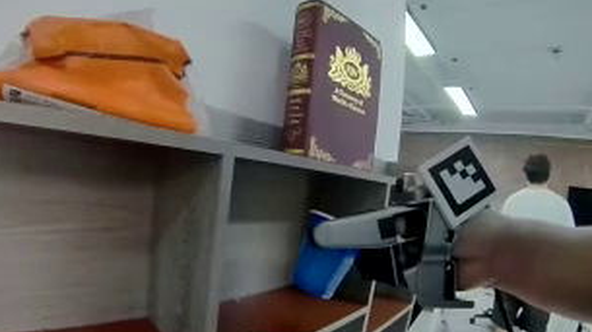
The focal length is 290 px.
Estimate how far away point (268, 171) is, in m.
0.450
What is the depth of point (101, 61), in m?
0.189
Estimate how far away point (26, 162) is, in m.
0.228
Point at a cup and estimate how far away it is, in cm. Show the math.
Position in the image: (323, 268)
Opposite edges: (299, 249), (351, 265)
Size in pixels = sqrt((351 - 299)^2 + (265 - 249)^2) = 54 px
Real size ≈ 5.5 cm
Depth = focal length * real size / size in pixels = 290 * 5.5 / 54 = 29.5 cm
